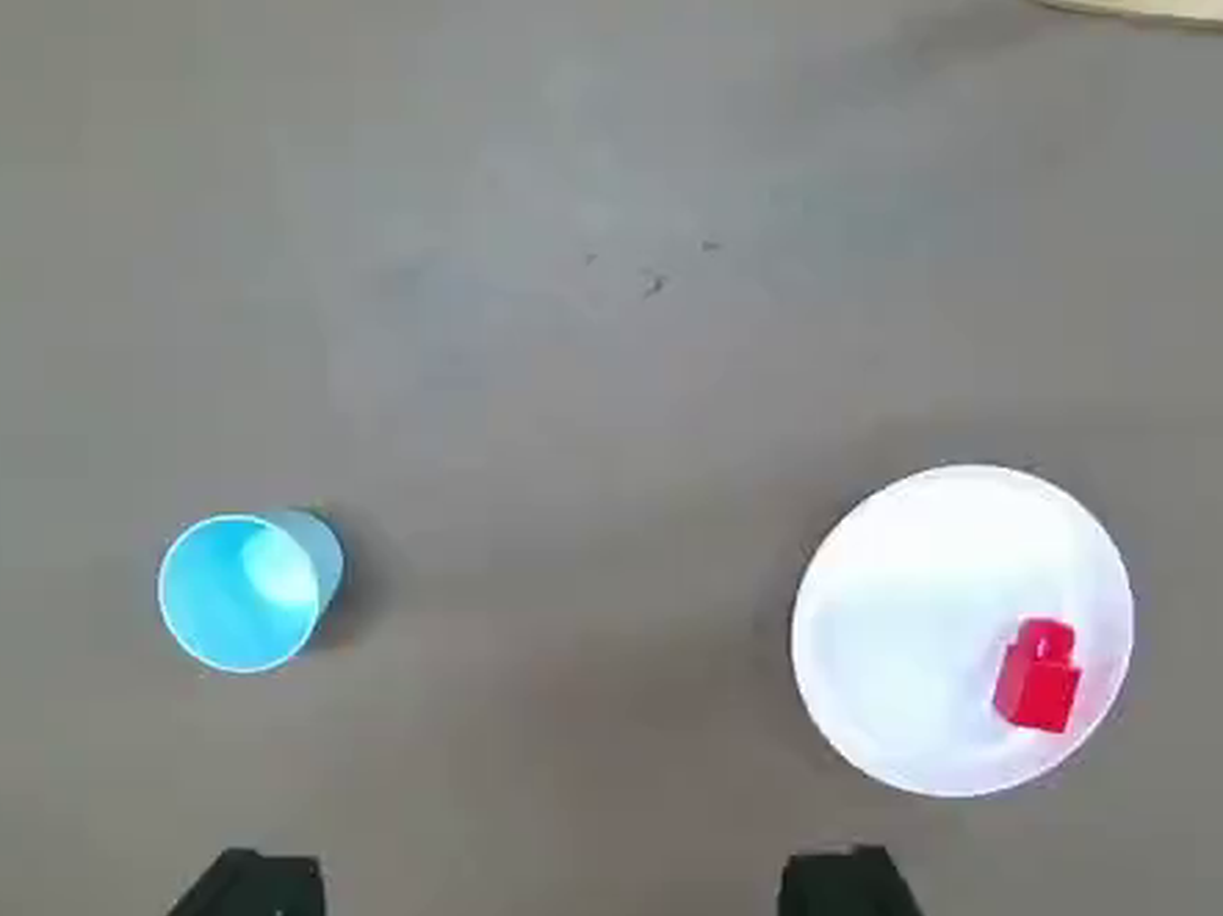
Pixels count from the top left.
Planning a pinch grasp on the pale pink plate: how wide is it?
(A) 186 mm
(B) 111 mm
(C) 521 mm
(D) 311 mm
A
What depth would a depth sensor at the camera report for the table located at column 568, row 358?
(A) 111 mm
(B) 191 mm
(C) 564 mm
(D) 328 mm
C
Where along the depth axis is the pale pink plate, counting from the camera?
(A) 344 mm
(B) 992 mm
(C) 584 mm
C
